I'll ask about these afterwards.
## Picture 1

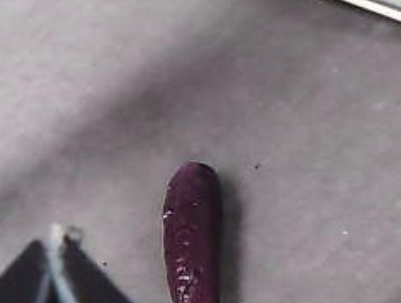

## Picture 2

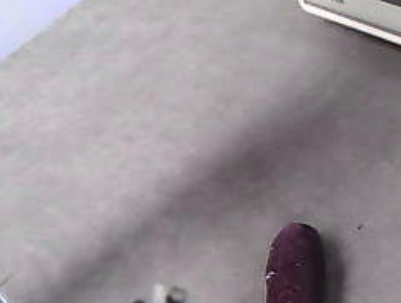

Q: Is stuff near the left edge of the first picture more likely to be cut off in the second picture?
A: no
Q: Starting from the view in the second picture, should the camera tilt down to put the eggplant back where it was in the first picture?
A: yes
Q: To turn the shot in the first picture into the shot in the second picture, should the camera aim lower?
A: no
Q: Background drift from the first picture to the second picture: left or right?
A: right
